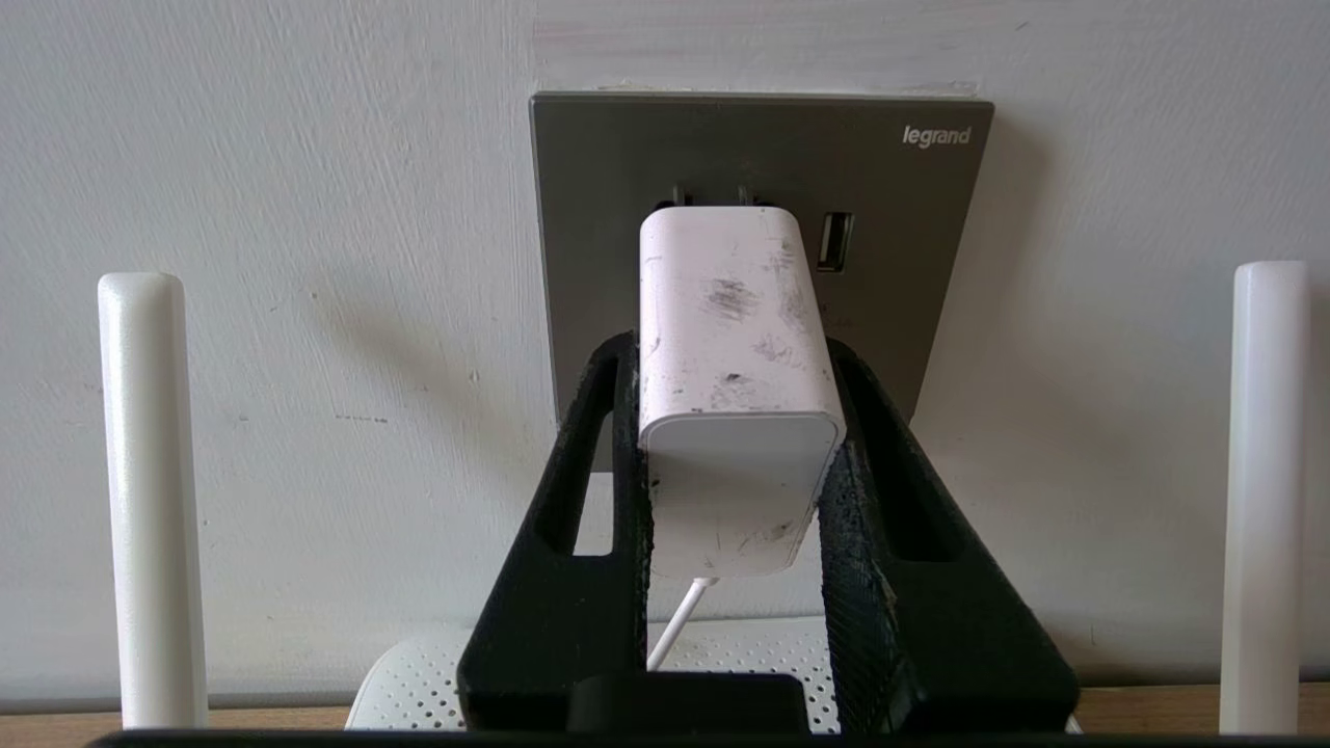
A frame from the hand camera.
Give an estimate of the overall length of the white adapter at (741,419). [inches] 3 in
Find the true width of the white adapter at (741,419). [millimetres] 29 mm
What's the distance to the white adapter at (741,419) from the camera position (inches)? 4 in
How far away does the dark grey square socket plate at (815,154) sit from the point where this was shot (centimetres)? 13 cm
